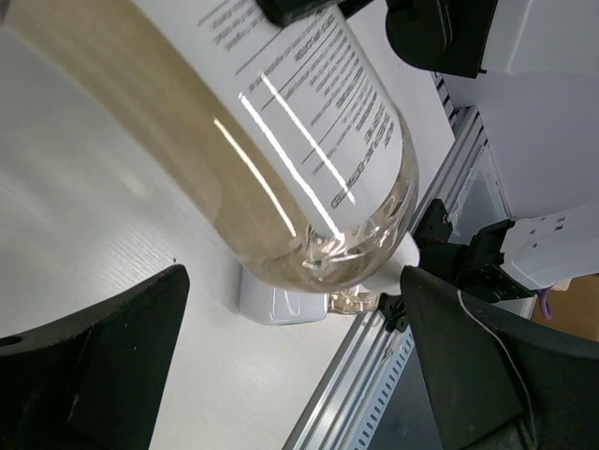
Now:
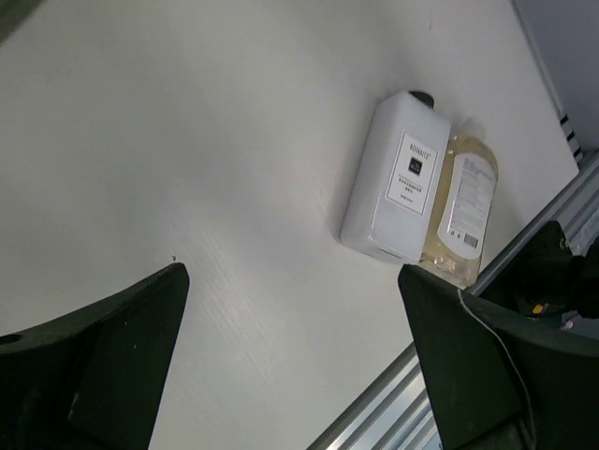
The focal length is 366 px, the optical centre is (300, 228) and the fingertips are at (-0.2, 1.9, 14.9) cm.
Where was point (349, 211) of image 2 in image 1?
[246, 285]
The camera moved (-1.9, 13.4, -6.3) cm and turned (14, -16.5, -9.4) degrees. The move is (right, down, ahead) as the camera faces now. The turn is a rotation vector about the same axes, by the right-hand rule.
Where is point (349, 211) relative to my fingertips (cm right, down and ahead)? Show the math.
In image 1: (246, 285)
Lens distortion: small
Without the rotation = (246, 285) rotated by (-14, 16.5, 9.4) degrees = (335, 380)
Disparity in y = 380 − 211 = 169 px
Pixels from centre = 380 − 228 = 152 px
Depth = (focal length × move down − pixels from centre × move ahead) / disparity = (366 × 13.4 − 152 × (-6.3)) / 169 = (4904.4 − (-957.6)) / 169 = 5862 / 169 = 34.7 cm
Right of the camera = (x − centre x) × depth / focal length = (349 − 300) × 34.7 / 366 = 4.6 cm
Down from the camera = (y − centre y) × depth / focal length = (211 − 228) × 34.7 / 366 = -1.6 cm
From the fingertips = (right, down, depth) − fingertips = (4.6, -1.6, 34.7) − (-0.2, 1.9, 14.9) = (4.8, -3.5, 19.8) cm
If I closed now, would that point be between the fingertips? no
